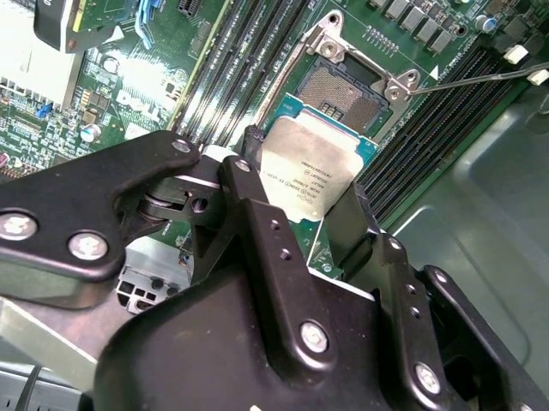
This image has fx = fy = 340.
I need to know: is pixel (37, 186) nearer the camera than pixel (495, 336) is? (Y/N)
Y.
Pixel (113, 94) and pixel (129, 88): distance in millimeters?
11
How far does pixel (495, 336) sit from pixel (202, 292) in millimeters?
88
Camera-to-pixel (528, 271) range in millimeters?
157
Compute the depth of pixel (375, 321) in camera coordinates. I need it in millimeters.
87
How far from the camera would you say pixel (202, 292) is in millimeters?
68
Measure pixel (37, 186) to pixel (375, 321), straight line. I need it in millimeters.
83
